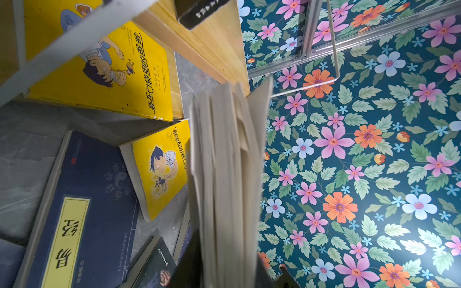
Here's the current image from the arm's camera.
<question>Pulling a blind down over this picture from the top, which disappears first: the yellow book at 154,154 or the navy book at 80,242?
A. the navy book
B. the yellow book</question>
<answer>B.</answer>
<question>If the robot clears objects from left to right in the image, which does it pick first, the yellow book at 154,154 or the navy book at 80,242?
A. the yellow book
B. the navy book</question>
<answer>B.</answer>
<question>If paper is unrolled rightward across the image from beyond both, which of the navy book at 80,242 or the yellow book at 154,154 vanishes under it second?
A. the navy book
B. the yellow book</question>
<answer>B.</answer>
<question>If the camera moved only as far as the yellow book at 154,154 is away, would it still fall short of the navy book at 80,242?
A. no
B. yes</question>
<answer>A.</answer>
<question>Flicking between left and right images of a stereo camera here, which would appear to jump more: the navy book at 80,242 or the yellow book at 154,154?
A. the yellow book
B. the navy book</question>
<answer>B.</answer>
